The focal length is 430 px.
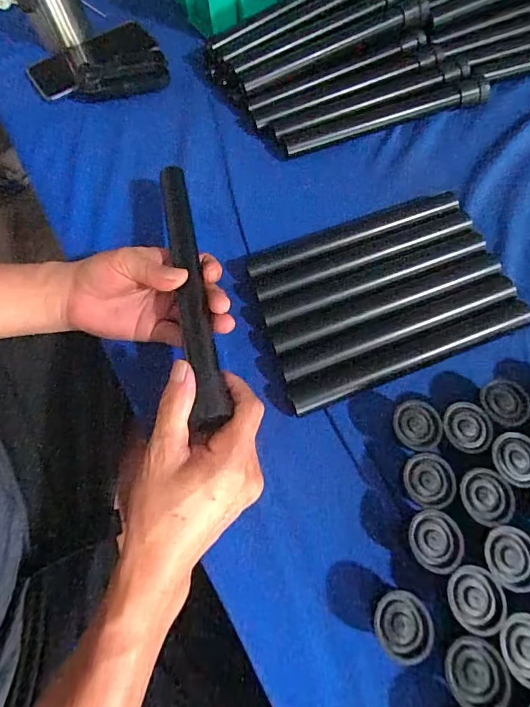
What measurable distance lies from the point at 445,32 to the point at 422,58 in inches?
1.98

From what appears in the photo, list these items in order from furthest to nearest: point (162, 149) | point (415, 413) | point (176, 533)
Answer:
point (162, 149) > point (415, 413) > point (176, 533)

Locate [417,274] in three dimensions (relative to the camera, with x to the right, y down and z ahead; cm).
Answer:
(14.2, -7.8, 39.7)

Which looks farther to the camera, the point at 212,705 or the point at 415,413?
the point at 212,705

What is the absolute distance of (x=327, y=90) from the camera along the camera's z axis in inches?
17.92

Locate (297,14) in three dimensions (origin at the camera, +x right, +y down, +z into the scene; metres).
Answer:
(0.041, -0.419, 0.456)

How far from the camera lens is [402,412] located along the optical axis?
13.80 inches

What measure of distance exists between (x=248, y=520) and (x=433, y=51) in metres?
0.553

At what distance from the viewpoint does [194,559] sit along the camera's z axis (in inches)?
12.40

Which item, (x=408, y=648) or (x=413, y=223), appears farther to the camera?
(x=413, y=223)

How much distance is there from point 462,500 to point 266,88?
1.451 ft

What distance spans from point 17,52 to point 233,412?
55.7cm

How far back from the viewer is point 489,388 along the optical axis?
356 mm

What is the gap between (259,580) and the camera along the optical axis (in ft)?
1.200

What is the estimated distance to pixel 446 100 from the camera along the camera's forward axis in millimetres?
447

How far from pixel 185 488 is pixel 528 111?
1.744 ft

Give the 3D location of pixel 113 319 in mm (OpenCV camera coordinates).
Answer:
(-130, -34, 372)

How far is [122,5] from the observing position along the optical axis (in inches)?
20.35

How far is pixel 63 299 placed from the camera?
14.45 inches

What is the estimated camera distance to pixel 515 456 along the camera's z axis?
1.116 ft

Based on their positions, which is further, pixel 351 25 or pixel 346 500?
pixel 351 25

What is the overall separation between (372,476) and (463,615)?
94 millimetres

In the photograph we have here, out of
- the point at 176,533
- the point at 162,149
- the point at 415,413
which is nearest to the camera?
the point at 176,533
